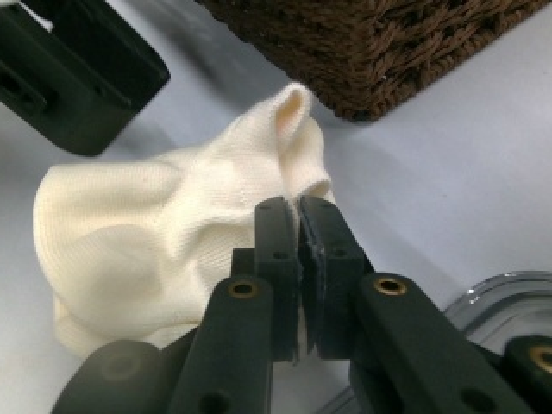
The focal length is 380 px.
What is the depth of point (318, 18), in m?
0.128
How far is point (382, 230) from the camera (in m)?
0.125
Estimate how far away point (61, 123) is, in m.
0.106
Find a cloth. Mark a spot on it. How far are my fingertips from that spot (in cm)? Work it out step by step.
Where the fingertips would meet: at (289, 228), depth ≈ 11.2 cm
Cloth: at (145, 221), depth ≈ 9.8 cm
Forward = object depth − fingertip depth = 9.8 − 11.2 = -1.4 cm
Right of the fingertips ≈ -3.9 cm
Down from the fingertips ≈ -0.3 cm
Straight-line distance = √(forward² + right² + down²) = √((-1.4)² + (-3.9)² + (-0.3)²) = 4.2 cm
